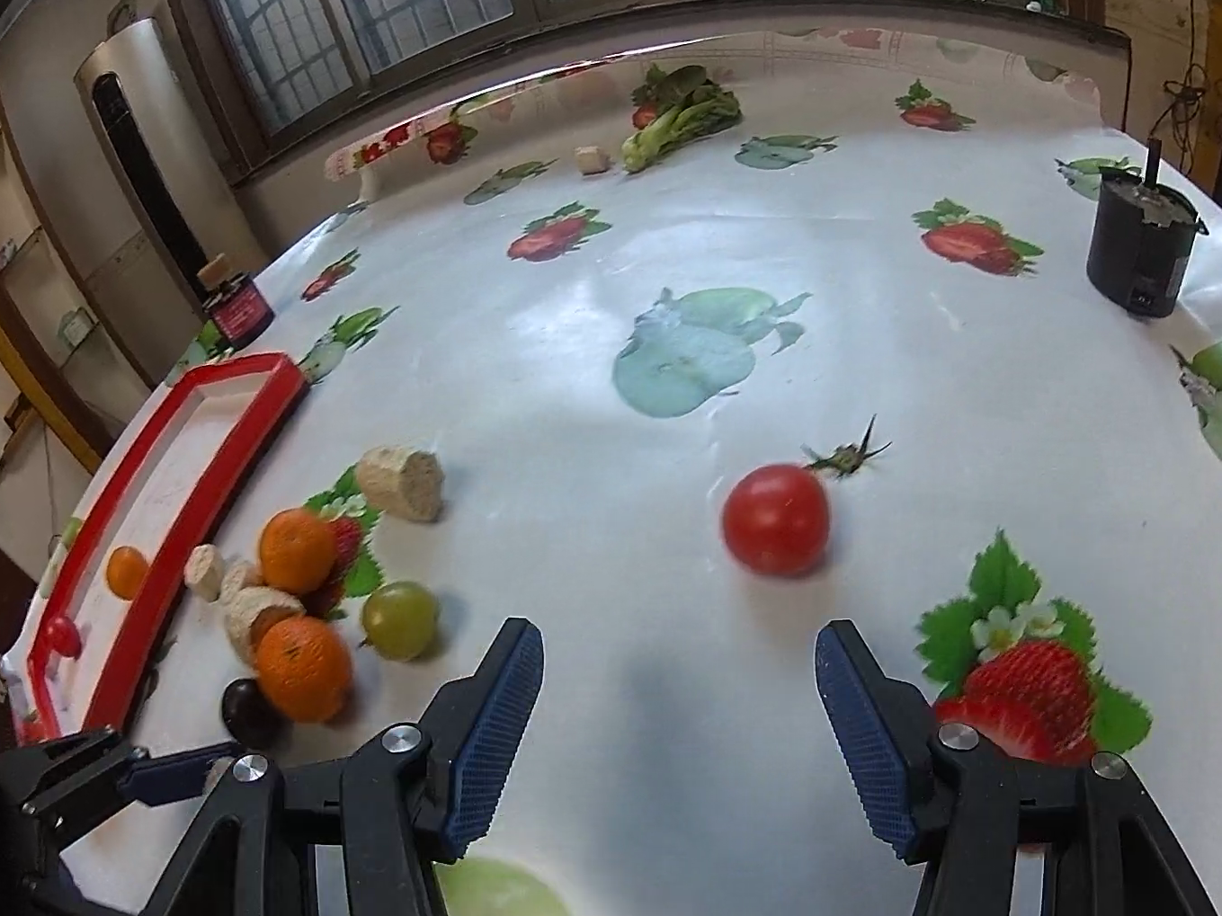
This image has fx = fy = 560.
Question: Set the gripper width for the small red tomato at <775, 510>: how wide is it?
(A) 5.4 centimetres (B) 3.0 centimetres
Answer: (B)

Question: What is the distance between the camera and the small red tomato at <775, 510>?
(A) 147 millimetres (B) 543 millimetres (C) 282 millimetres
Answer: (A)

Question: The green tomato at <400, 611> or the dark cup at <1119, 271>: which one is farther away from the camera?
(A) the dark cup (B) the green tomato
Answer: (A)

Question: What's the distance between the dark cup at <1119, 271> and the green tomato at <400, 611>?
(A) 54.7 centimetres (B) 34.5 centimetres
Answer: (B)

